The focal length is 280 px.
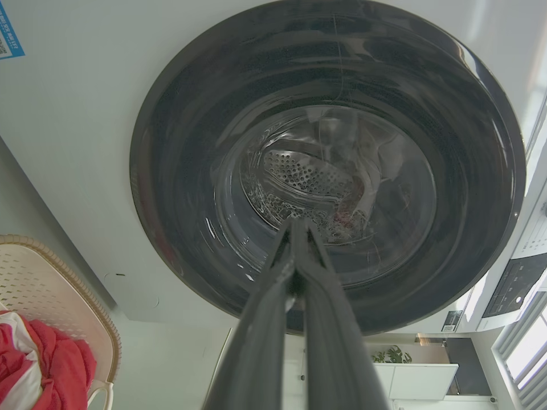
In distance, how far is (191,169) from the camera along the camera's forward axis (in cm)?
38.1

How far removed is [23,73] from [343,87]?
41.9 centimetres

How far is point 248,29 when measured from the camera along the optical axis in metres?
0.275

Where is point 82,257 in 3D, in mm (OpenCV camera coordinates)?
(-393, 108, 585)

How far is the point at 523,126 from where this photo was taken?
0.924 ft

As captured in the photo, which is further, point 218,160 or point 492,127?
point 218,160

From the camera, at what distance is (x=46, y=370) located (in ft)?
1.215

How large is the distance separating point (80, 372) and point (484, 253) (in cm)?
57.2

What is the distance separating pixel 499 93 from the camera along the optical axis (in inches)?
9.91

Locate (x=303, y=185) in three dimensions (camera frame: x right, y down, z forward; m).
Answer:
(0.047, -0.029, 0.428)

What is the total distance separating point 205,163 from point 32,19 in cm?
26.0

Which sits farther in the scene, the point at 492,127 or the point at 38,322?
the point at 38,322

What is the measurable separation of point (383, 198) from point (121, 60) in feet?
1.236

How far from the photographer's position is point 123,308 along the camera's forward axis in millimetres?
652

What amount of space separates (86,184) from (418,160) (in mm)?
490

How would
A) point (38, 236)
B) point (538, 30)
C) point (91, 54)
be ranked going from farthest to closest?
point (38, 236) → point (91, 54) → point (538, 30)

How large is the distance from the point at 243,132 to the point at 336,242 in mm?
234

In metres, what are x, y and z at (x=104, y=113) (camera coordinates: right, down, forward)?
(-0.221, -0.120, 0.380)

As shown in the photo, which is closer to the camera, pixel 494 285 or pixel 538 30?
pixel 538 30

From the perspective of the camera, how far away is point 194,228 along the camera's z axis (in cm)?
42.7

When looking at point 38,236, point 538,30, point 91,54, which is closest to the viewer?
point 538,30

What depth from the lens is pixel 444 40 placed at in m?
0.241

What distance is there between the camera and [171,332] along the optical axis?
2.984ft
